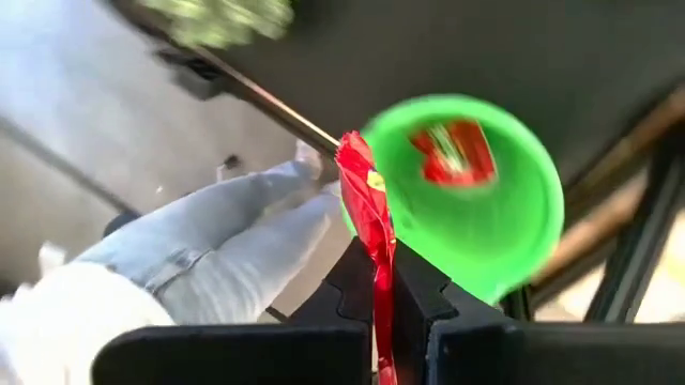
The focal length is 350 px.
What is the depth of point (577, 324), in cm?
3.7
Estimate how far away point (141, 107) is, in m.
1.528
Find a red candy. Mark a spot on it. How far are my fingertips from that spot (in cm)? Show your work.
Where the fingertips would meet: pixel (382, 251), depth ≈ 10.9 cm
Red candy: pixel (368, 231), depth ≈ 9.0 cm
Ahead = object depth − fingertip depth = 9.0 − 10.9 = -1.9 cm
Right of the fingertips ≈ -0.5 cm
Down from the fingertips ≈ -0.8 cm
Straight-line distance = √(ahead² + right² + down²) = √((-1.9)² + (-0.5)² + (-0.8)²) = 2.1 cm
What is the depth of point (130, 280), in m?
0.602
